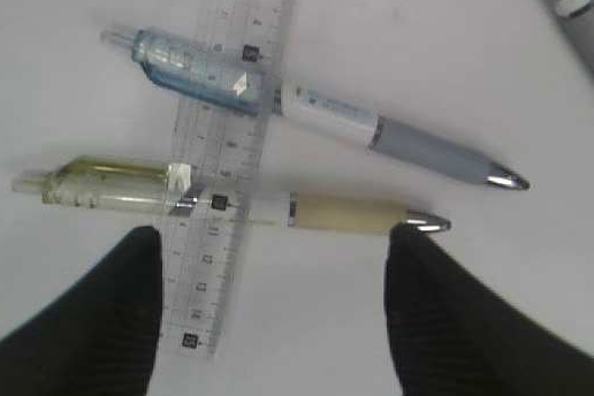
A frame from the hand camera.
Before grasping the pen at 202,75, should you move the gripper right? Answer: No
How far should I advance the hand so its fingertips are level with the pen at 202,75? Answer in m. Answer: About 0.075 m
